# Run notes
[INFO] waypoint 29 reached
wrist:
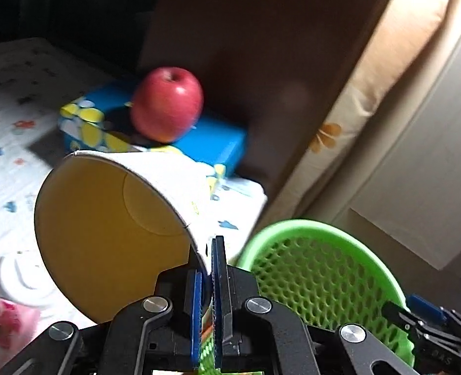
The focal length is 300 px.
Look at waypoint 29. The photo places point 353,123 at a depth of 69.1 centimetres.
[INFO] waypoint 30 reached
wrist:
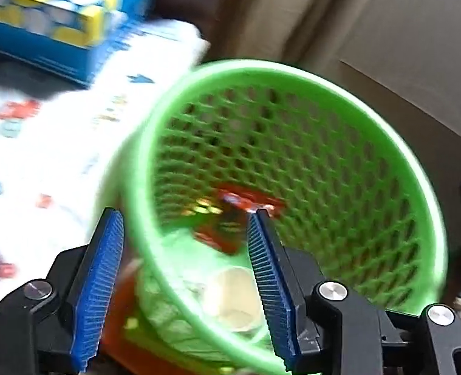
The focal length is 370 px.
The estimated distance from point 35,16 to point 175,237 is 30.7 centimetres.
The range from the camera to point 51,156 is 26.2 centimetres.
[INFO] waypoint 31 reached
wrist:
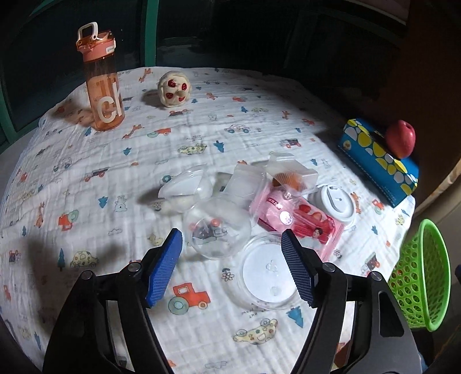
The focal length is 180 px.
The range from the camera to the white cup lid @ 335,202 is 24.6 centimetres.
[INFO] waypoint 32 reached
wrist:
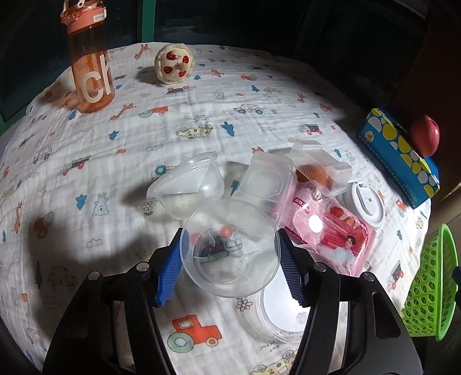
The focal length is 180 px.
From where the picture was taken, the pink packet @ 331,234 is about 16.6 centimetres away.
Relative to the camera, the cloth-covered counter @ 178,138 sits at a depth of 21.5 centimetres.
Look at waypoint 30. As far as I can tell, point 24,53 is 28.7 centimetres from the camera.
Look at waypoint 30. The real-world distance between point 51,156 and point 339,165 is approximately 27.8 centimetres.
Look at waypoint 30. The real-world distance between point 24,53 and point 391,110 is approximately 63.8 centimetres.
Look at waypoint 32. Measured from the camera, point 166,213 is 15.9 centimetres away.
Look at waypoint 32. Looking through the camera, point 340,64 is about 48.0 centimetres away.
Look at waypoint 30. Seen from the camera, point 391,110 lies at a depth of 67.6 centimetres.
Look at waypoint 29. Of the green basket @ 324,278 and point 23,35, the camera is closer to the green basket @ 324,278.
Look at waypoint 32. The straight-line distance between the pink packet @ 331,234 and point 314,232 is 2.2 centimetres.
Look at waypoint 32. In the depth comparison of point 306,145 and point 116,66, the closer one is point 306,145.
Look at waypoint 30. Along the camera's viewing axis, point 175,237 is 46.5 centimetres out.
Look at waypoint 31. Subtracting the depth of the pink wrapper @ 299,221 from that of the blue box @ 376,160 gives 6.1 centimetres.
